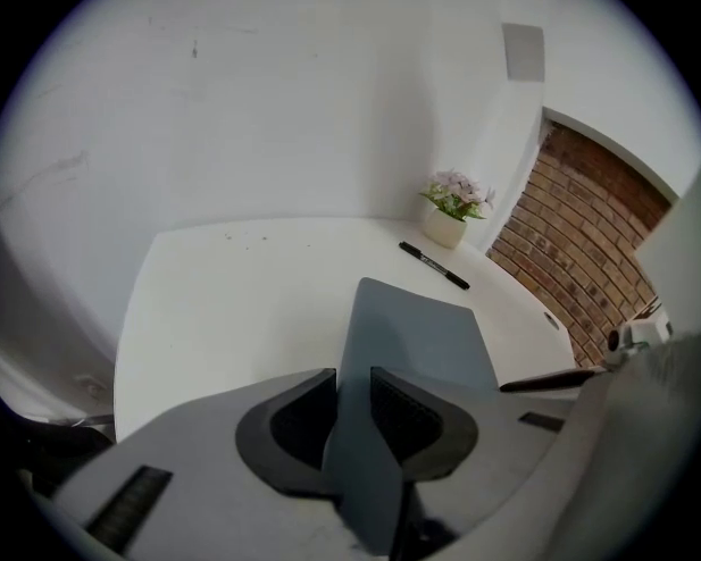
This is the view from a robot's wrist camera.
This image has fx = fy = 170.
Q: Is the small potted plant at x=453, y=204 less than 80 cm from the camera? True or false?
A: true
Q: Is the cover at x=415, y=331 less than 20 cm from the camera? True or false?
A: true
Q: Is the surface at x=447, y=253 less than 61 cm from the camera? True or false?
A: true
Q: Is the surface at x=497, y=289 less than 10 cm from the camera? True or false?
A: false
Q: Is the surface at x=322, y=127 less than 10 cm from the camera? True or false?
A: false
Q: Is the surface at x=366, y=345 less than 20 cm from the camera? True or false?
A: true
